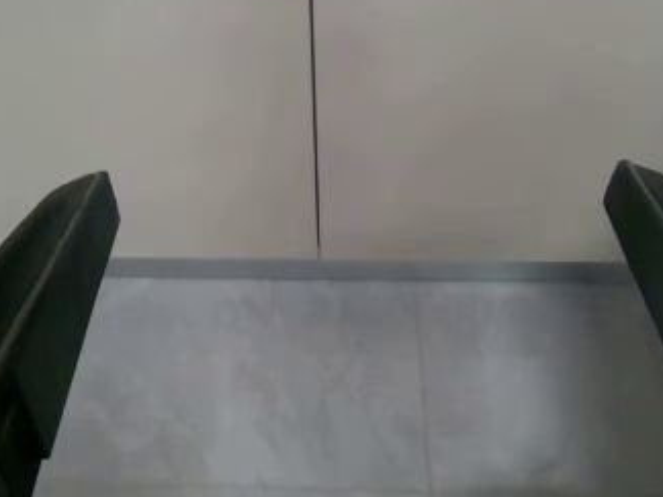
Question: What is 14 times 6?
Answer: 14 times 6 is 84.

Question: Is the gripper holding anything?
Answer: No, there is nothing between the gripper's fingers.

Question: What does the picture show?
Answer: Two dark gripper fingers frame a view of pale panels with a dark seam between them, above a grey strip and a grey tiled surface.

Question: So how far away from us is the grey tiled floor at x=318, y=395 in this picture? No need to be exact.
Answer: 88 centimetres

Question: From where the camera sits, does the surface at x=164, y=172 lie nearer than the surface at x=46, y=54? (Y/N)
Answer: N

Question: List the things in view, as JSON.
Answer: ["gripper fingers", "pale panels", "grey strip", "grey tiled surface"]

